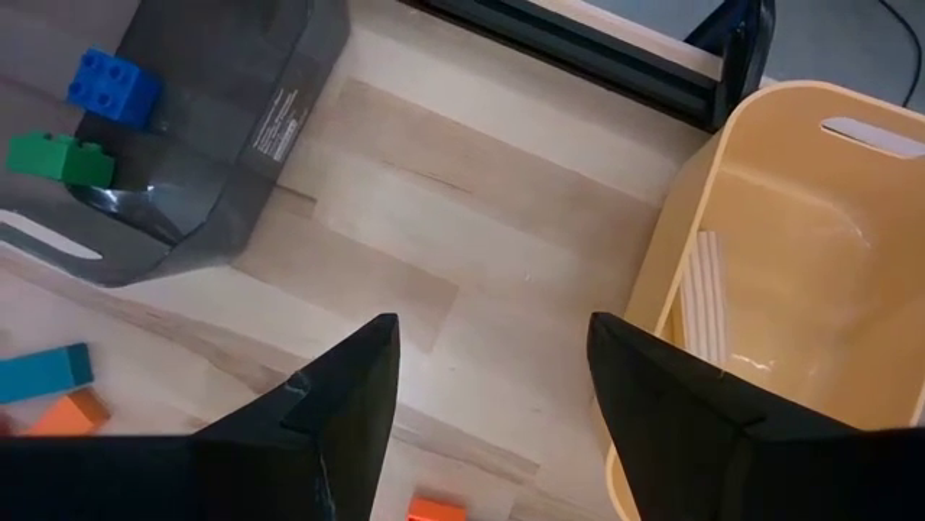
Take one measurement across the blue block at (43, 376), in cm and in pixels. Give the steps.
Actual span ≈ 2.4 cm
Opposite edges: (39, 351), (47, 392)
Apparent span = √((47 − 39)² + (392 − 351)²) = 42 px
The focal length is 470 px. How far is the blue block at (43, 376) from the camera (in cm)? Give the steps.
Distance = focal length × actual span ÷ apparent span = 470 × 2.4 ÷ 42 = 26.9 cm
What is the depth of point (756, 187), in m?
0.27
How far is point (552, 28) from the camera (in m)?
0.26
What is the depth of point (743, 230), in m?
0.27
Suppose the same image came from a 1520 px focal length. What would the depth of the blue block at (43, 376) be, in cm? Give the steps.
Distance = focal length × actual span ÷ apparent span = 1520 × 2.4 ÷ 42 = 86.9 cm
